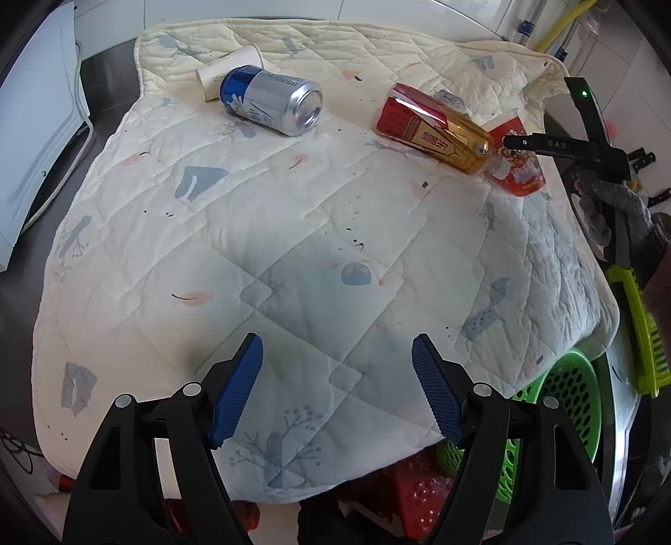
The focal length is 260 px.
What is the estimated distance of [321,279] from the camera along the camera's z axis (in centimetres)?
17.5

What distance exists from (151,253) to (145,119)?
0.745ft

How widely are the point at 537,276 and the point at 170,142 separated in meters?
0.438

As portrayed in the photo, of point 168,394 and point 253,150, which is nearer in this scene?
point 168,394

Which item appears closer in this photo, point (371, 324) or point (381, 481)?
point (371, 324)

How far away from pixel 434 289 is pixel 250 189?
0.170m

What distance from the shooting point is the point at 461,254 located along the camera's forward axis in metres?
0.219

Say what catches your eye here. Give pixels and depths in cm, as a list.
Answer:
- red-and-gold bottle (436, 126): 24.4 cm
- paper cup (215, 75): 22.3 cm
- blue-and-silver can (273, 101): 20.2 cm

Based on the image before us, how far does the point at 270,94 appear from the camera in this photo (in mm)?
200

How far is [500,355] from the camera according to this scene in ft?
0.583

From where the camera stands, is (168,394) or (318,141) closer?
(168,394)

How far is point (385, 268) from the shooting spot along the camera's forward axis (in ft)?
0.629

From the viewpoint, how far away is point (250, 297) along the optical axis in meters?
0.158

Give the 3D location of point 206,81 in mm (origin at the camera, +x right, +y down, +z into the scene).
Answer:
(-161, -233, 224)

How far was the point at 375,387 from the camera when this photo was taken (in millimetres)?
149

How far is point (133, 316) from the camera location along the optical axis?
0.131 meters

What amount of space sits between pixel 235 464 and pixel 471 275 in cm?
23.1

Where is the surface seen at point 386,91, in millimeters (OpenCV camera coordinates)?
(80, -293, 342)
